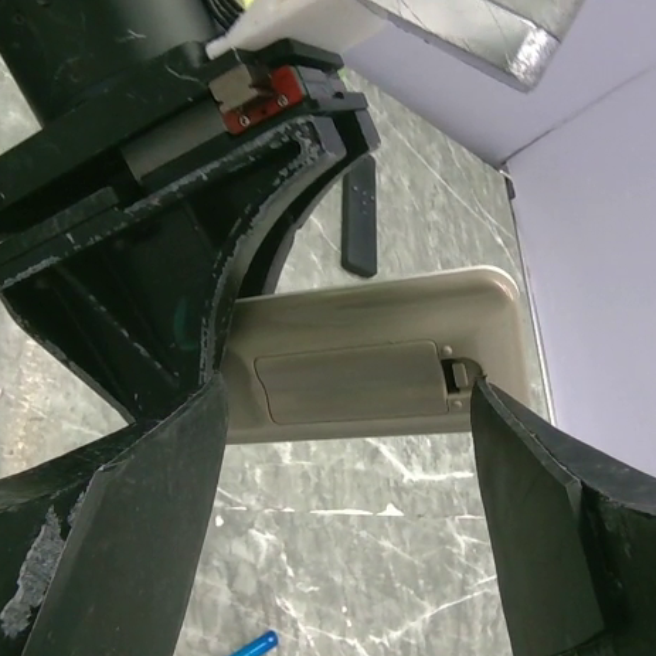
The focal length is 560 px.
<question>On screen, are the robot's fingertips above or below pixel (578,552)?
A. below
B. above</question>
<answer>B</answer>
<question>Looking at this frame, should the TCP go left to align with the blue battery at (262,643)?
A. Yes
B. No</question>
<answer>A</answer>
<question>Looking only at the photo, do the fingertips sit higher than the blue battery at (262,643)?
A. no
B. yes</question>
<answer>B</answer>
